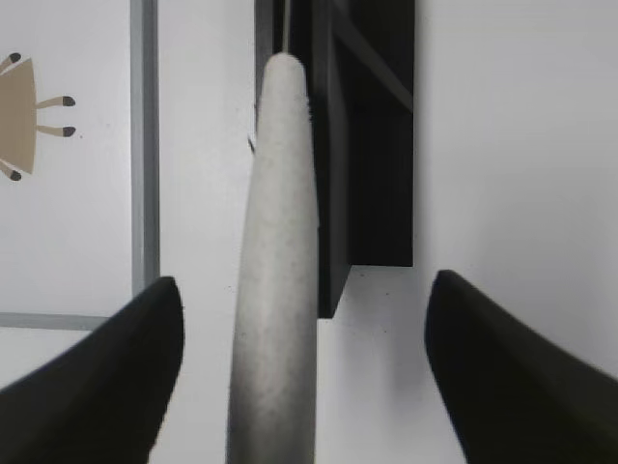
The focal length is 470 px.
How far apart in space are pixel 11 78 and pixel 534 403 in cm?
28.4

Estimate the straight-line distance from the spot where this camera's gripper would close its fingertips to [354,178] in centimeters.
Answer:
12.4

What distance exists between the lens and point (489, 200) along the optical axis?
0.232m

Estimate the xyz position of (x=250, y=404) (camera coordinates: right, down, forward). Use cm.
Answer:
(-1.3, 4.0, 9.9)

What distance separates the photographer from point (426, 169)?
235 millimetres

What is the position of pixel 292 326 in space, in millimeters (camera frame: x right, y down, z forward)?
(-4, 24, 102)

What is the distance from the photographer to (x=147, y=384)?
3.84 inches

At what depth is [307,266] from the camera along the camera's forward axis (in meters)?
0.106

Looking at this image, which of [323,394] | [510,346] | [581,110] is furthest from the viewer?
[323,394]

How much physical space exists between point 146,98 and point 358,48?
14.3 cm

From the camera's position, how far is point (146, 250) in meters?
0.250

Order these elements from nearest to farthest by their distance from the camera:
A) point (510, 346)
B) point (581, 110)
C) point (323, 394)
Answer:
point (510, 346) → point (581, 110) → point (323, 394)

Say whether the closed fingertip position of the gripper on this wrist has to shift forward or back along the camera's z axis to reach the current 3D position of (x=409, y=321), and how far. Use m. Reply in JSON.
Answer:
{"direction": "forward", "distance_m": 0.118}

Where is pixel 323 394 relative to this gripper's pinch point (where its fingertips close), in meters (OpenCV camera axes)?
(0.007, 0.068, 0.125)

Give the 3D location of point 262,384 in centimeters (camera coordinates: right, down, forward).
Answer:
(-1.0, 3.6, 9.9)

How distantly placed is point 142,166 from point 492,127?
177 millimetres

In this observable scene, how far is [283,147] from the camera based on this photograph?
0.353 ft

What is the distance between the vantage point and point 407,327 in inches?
9.41

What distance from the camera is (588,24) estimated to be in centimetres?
22.2

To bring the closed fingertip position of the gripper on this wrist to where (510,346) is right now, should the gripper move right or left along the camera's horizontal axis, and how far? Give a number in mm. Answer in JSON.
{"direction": "right", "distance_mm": 36}

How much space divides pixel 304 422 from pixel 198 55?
20.0 centimetres

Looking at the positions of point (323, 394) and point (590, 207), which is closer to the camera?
point (590, 207)

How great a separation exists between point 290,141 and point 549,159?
16.8cm

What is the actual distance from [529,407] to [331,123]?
7.9 centimetres

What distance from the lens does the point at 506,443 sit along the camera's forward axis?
0.265 ft

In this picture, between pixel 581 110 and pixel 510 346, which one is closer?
pixel 510 346
